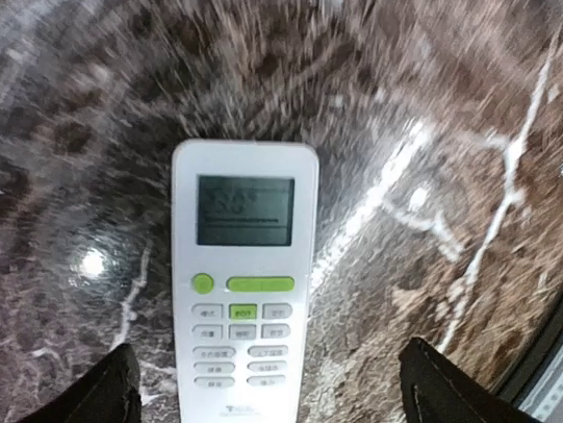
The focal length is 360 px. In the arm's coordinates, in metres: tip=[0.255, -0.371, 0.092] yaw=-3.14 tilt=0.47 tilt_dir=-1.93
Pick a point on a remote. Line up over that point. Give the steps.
Remote: at (245, 196)
Going straight down, the gripper lands at: (251, 312)
Offset right in the image ≈ -0.002 m
Offset up in the image ≈ 0.046 m
Image right, in the arm's axes = (cos(yaw), sin(yaw)) = (cos(-3.14), sin(-3.14)) = (-1.000, -0.002)
Image up, in the arm's axes = (-sin(yaw), cos(yaw)) = (0.002, -1.000)
Move = offset right × image right + offset up × image up = -0.002 × (-1.000, -0.002) + 0.046 × (0.002, -1.000) = (0.002, -0.046) m
Target = tip + move = (0.255, -0.371) + (0.002, -0.046) = (0.257, -0.417) m
Length of the move = √(0.002² + (-0.046)²) = 0.046 m
Already lined up (within 0.02 m)? 0.046 ≥ 0.02, so no
